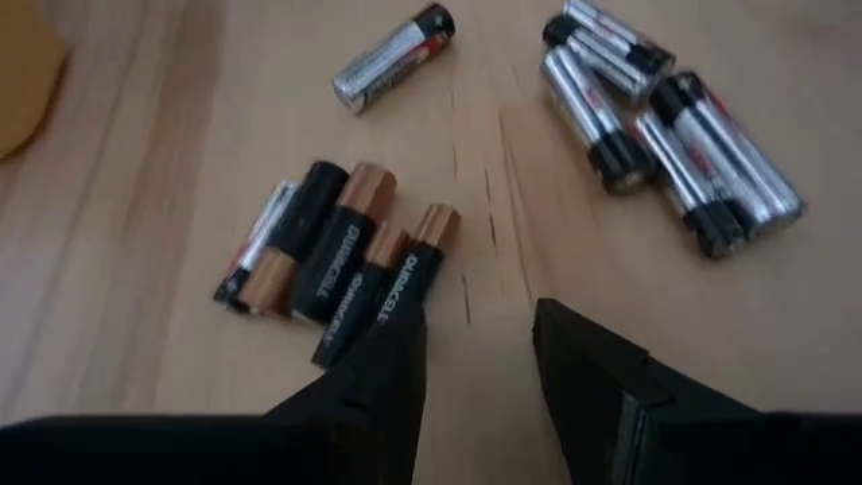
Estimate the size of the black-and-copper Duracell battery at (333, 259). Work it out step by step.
Actual size ~ 4.8 cm
Opposite edges: (303, 317), (383, 168)
Size in pixels = sqrt((383 - 303)**2 + (317 - 168)**2) = 169 px
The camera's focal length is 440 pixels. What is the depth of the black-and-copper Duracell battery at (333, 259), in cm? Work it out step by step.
Depth = focal length * actual size / size in pixels = 440 * 4.8 / 169 = 12.5 cm
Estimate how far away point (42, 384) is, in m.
0.133
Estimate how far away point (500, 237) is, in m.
0.124
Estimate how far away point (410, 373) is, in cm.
7.9
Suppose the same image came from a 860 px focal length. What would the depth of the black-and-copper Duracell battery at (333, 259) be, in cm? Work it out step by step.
Depth = focal length * actual size / size in pixels = 860 * 4.8 / 169 = 24.4 cm
